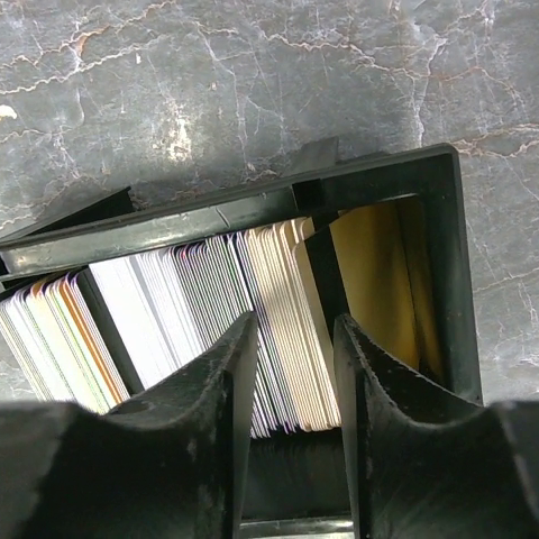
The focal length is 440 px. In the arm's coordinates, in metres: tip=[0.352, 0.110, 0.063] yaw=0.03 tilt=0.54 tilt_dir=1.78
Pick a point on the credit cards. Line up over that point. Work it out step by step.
Credit cards: pixel (191, 309)
Going straight down, the gripper lands at: (293, 323)
Offset right in the picture: about -0.035 m
Offset up in the picture: about 0.004 m
Picture right, in the arm's axes = (cos(yaw), sin(yaw)) = (cos(0.03), sin(0.03)) = (1.000, 0.030)
Picture up, in the arm's axes = (-sin(yaw), cos(yaw)) = (-0.030, 1.000)
Move = offset right * picture right + offset up * picture up = -0.035 * (1.000, 0.030) + 0.004 * (-0.030, 1.000) = (-0.035, 0.003) m
Target = tip + move = (0.352, 0.110) + (-0.035, 0.003) = (0.317, 0.113) m
Length of the move = sqrt((-0.035)^2 + 0.003^2) = 0.035 m
Lined up to begin with (within 0.02 m)? 0.035 >= 0.02, so no
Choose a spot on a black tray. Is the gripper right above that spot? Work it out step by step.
Black tray: pixel (225, 212)
Going straight down, the gripper lands at: (293, 323)
Offset right in the picture: about -0.012 m
Offset up in the picture: about 0.044 m
Picture right, in the arm's axes = (cos(yaw), sin(yaw)) = (cos(0.03), sin(0.03)) = (1.000, 0.030)
Picture up, in the arm's axes = (-sin(yaw), cos(yaw)) = (-0.030, 1.000)
Move = offset right * picture right + offset up * picture up = -0.012 * (1.000, 0.030) + 0.044 * (-0.030, 1.000) = (-0.013, 0.044) m
Target = tip + move = (0.352, 0.110) + (-0.013, 0.044) = (0.339, 0.154) m
Length of the move = sqrt((-0.013)^2 + 0.044^2) = 0.046 m
Lined up (within 0.02 m)? 0.046 >= 0.02, so no
